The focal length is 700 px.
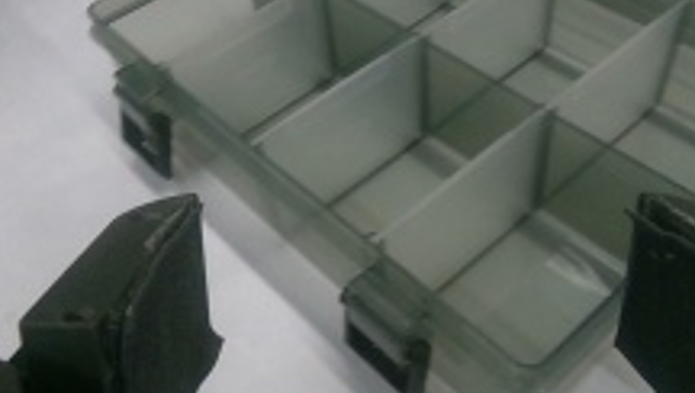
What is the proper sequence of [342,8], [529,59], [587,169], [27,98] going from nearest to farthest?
[587,169] < [342,8] < [529,59] < [27,98]

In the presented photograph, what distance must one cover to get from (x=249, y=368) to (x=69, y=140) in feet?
0.418

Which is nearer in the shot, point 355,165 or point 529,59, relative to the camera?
point 355,165

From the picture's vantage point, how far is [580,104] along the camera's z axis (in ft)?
0.659

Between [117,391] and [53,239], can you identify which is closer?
[117,391]

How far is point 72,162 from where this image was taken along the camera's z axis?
260 mm

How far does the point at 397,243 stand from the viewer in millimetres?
171

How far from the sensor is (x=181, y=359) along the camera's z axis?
3.68 inches

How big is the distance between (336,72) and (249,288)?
9.7 centimetres

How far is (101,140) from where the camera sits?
0.266 m

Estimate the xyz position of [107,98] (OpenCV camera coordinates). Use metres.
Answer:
(-0.095, -0.038, 0.283)

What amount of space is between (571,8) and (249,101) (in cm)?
11.6

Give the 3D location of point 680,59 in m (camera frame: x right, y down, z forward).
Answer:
(0.105, -0.043, 0.222)

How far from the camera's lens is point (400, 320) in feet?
0.525

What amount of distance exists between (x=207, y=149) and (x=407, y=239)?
9.2 cm

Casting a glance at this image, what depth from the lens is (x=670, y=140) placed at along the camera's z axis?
9.03 inches

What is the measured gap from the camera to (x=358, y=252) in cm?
16.7

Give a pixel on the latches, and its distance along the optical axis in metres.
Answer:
(387, 349), 0.166 metres
